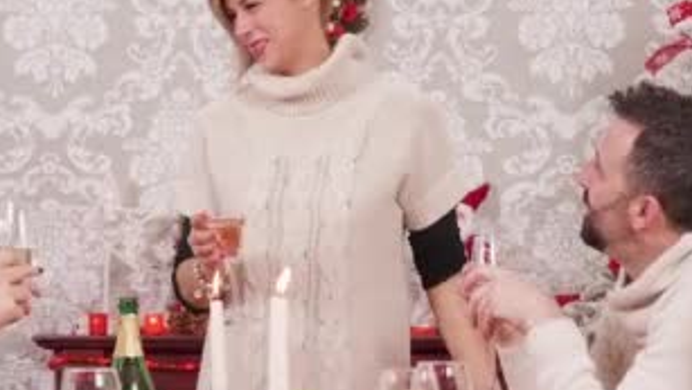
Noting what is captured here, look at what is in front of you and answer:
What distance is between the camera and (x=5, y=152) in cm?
523

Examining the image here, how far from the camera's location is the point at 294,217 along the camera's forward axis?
3.25 m

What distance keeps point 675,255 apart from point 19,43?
3.16 m

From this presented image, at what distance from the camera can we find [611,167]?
8.80 feet

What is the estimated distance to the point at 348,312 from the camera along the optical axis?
3268mm

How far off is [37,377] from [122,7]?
1212mm

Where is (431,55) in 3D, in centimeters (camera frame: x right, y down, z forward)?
(27, -44, 524)

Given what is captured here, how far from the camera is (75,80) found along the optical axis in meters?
5.23

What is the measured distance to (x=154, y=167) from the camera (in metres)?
5.21

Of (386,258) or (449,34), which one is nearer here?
(386,258)

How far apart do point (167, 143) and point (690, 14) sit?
165 centimetres

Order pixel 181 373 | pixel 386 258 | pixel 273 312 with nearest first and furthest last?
pixel 273 312
pixel 386 258
pixel 181 373

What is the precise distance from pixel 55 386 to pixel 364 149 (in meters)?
1.47

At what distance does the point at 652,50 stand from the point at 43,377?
2165 millimetres

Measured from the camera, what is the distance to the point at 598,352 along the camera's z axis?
9.46ft

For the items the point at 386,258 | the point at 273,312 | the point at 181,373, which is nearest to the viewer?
the point at 273,312

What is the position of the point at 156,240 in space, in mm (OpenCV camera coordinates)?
(-594, 141, 5113)

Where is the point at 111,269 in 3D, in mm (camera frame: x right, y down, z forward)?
(-736, 233, 5104)

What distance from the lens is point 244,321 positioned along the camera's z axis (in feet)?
10.6

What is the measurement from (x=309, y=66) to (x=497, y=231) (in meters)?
1.95

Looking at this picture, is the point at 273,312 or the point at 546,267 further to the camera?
the point at 546,267

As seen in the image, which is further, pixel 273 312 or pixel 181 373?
pixel 181 373

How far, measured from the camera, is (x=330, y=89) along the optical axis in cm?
333
